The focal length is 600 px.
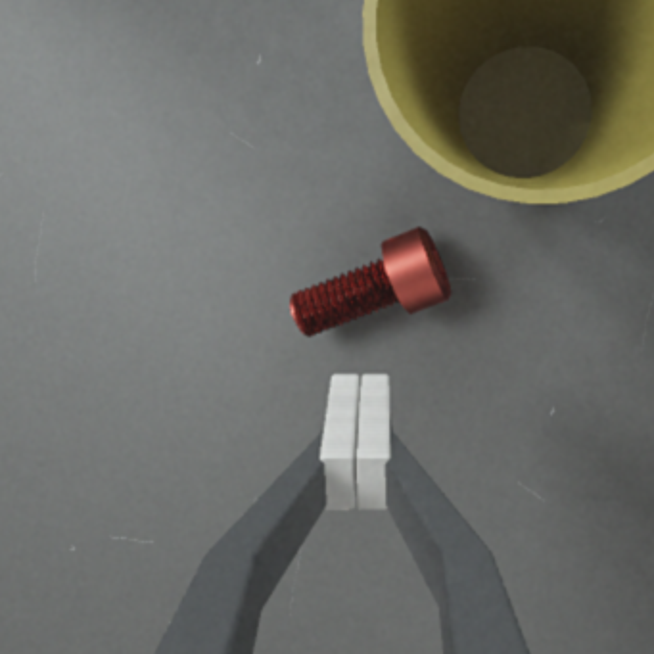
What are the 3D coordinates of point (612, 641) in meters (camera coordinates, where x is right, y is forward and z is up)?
(0.117, 0.247, -0.128)

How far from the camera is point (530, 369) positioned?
0.786 feet

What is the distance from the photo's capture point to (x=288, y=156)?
0.833 ft

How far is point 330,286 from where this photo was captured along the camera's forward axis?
23.6cm

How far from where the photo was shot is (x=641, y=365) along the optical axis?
0.227m

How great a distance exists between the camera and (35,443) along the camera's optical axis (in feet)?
1.017

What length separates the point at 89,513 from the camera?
1.008 feet

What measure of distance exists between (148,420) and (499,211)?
0.184 m

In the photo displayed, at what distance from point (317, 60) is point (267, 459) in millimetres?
174

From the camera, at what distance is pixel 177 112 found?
265 mm

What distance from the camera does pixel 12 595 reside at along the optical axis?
32.6 cm

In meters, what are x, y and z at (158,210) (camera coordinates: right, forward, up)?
(-0.075, 0.274, 0.053)
